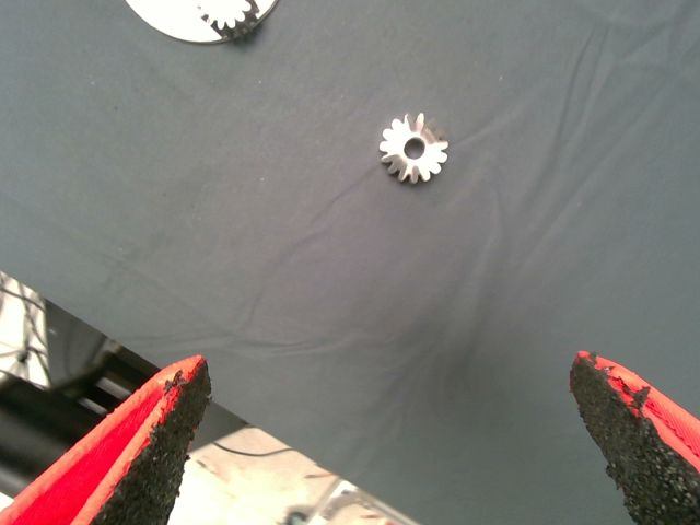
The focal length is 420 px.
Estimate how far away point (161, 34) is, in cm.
32.6
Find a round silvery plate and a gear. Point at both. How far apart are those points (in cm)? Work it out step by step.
Round silvery plate: at (176, 19), depth ≈ 31.7 cm
Gear: at (413, 148), depth ≈ 32.7 cm
Offset in the image plane ≈ 20.6 cm
Depth offset = 32.7 - 31.7 = 1.0 cm
Straight-line distance = √(offset in the image plane² + depth offset²) = √(20.6² + 1.0²) = 20.6 cm
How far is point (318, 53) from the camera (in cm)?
32.9
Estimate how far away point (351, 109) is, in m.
0.338
